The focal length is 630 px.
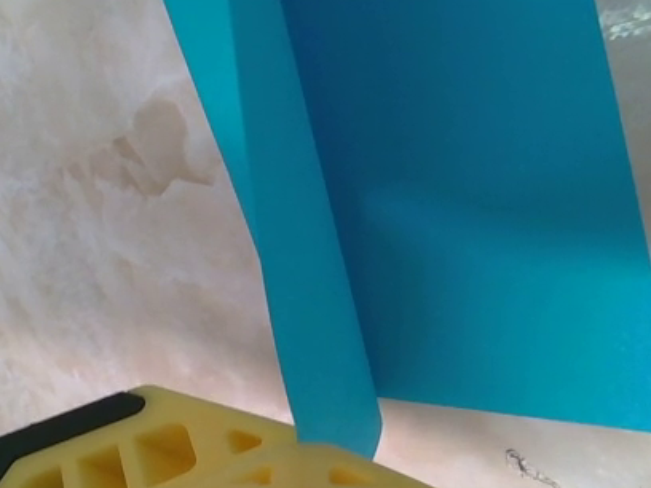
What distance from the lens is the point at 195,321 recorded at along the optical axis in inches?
7.96

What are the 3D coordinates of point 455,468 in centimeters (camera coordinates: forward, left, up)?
(15.2, -3.1, -5.4)

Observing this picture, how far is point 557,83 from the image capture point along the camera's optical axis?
10.3cm

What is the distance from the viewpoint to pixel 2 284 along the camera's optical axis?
1.009 feet

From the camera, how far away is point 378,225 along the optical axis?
13.5cm

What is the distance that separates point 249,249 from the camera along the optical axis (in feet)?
0.56

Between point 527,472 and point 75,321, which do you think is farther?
point 75,321

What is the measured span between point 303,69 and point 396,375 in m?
0.07

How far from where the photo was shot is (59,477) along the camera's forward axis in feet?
0.34

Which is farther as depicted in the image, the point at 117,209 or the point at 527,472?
the point at 117,209

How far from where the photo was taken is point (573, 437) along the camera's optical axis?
128 mm

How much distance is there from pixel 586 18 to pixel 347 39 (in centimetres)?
4.5

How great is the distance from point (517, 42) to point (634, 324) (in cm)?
5.2

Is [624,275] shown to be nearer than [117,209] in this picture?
Yes

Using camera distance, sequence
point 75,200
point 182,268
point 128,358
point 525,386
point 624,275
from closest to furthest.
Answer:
point 624,275
point 525,386
point 182,268
point 75,200
point 128,358

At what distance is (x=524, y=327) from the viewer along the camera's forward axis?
12.3 cm

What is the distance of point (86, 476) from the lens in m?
0.10

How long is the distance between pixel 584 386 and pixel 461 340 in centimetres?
2.5

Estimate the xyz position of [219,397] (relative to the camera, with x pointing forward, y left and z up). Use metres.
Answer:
(0.211, 0.036, -0.052)

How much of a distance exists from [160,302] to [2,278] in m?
0.14

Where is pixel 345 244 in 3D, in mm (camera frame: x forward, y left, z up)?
(142, -4, 0)

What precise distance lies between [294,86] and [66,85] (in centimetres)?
10.5

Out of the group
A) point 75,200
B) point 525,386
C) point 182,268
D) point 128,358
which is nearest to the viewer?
point 525,386
